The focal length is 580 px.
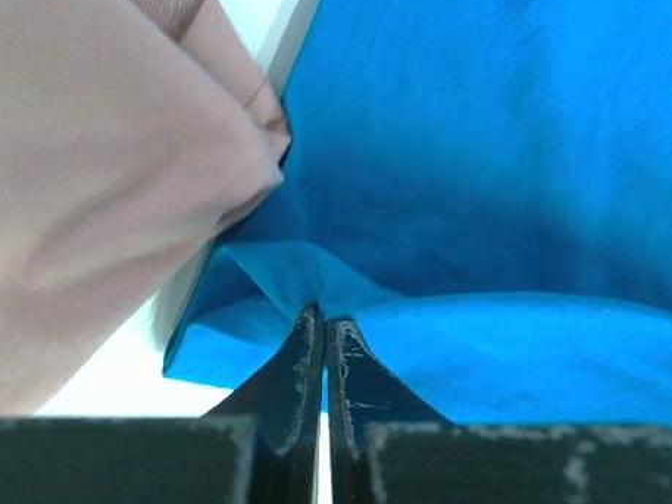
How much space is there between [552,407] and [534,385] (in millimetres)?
16

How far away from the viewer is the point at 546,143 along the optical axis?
0.657ft

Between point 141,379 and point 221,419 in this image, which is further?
point 141,379

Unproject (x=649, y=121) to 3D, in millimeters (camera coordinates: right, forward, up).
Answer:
(115, 209, 48)

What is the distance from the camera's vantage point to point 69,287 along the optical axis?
0.153 meters

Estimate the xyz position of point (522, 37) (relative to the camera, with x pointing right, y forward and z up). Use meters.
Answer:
(0.061, 0.186, 0.071)

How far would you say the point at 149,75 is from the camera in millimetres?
142

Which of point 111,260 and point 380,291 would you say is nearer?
point 111,260

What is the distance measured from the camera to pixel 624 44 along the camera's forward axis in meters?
0.196

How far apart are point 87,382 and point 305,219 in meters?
0.088

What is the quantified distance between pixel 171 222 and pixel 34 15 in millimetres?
59

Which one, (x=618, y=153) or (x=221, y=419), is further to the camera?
(x=618, y=153)

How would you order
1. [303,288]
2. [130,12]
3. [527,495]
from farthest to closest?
[303,288] → [130,12] → [527,495]

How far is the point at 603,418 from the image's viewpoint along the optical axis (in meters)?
0.252

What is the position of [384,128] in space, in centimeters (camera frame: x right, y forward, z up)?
(1.5, 18.4, 4.0)

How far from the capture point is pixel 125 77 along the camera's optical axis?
0.462 feet

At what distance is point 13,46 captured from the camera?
13.3cm

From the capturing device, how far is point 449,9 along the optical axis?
0.582 feet

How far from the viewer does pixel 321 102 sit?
0.176 meters

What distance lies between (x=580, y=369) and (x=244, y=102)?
0.173 m

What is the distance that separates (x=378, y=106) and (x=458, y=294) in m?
0.069

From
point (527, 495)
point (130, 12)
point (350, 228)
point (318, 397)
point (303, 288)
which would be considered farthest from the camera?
point (350, 228)

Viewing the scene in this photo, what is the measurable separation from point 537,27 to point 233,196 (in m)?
0.115
